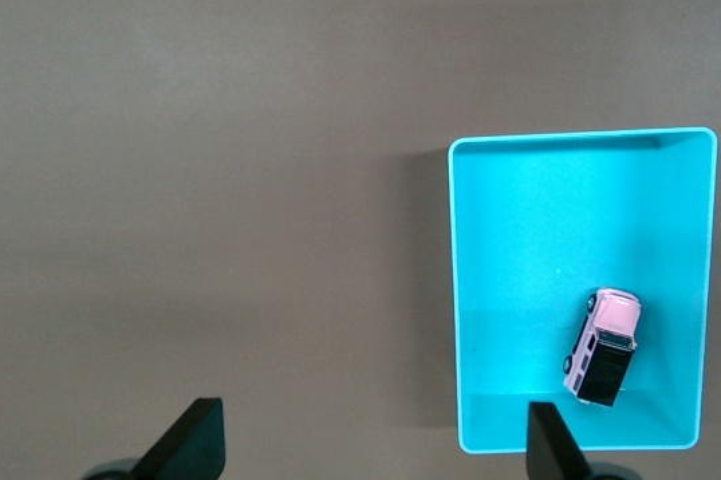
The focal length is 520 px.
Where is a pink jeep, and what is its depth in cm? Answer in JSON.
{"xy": [601, 357], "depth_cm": 54.8}
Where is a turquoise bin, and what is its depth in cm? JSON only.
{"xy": [562, 215], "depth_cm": 57.4}
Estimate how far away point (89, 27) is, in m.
0.56
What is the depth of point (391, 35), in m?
0.55
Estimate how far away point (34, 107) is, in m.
0.58
